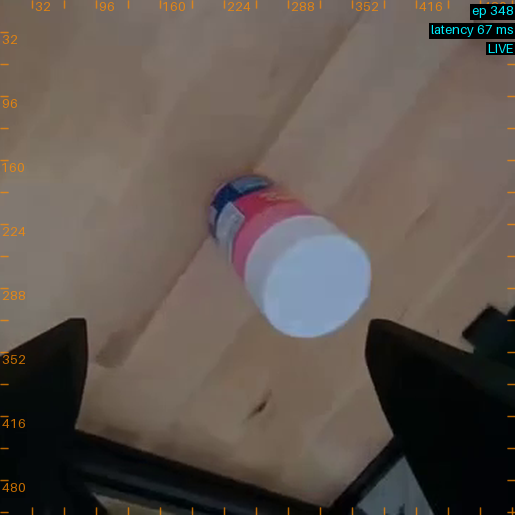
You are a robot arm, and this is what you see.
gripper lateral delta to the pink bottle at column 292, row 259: 2 cm right
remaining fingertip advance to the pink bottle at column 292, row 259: 4 cm
